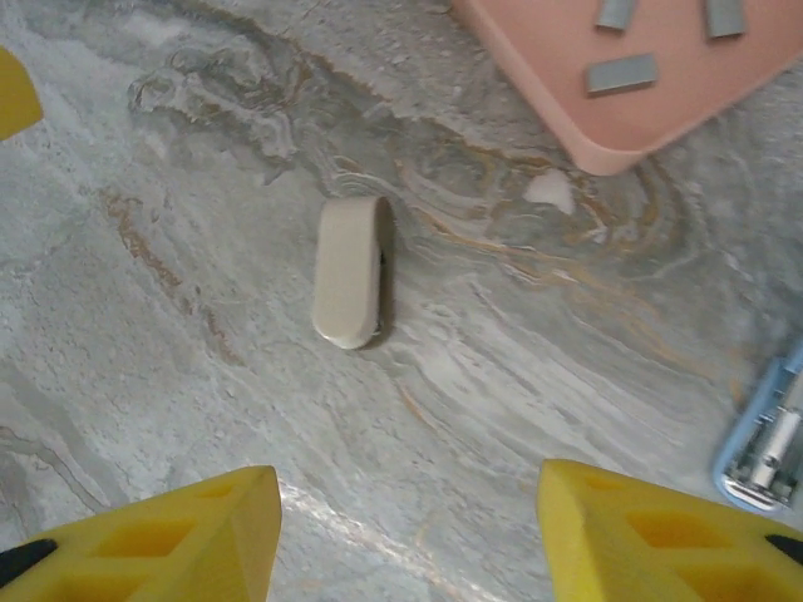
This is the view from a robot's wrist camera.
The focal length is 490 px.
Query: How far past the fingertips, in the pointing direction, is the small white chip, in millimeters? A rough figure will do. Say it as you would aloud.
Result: One hundred fifty-six millimetres.
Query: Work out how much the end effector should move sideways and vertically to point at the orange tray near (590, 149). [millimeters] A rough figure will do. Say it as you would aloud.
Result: Right: sixty-seven millimetres, then up: forty-six millimetres.
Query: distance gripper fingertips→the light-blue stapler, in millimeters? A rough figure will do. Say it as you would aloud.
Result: One hundred fifty-eight millimetres.
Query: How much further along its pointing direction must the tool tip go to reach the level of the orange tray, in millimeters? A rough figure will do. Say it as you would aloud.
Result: One hundred thirteen millimetres.
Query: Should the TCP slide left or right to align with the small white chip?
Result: Right.
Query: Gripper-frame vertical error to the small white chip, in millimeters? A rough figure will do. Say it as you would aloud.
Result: Up: seventy-one millimetres.
